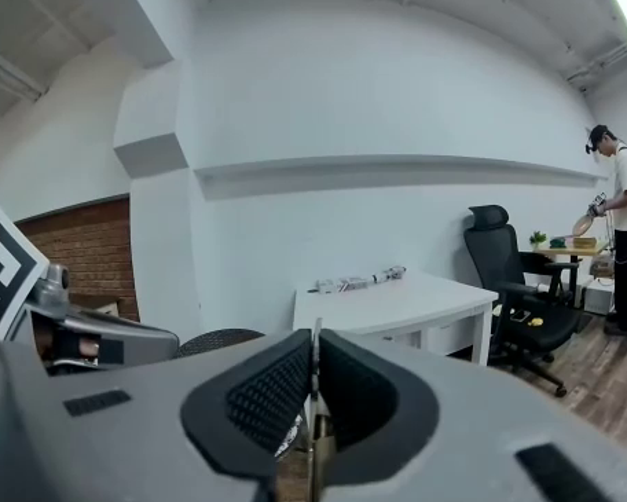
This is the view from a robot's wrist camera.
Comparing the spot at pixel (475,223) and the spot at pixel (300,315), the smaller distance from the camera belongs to the spot at pixel (300,315).
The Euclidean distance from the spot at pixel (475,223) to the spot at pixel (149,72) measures 226.2 cm.
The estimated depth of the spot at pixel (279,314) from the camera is 123.7 cm.
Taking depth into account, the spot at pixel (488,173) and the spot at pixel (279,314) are 191.7 cm apart.
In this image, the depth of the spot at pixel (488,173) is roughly 132.3 cm.
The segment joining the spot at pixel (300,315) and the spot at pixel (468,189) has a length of 149.6 cm.
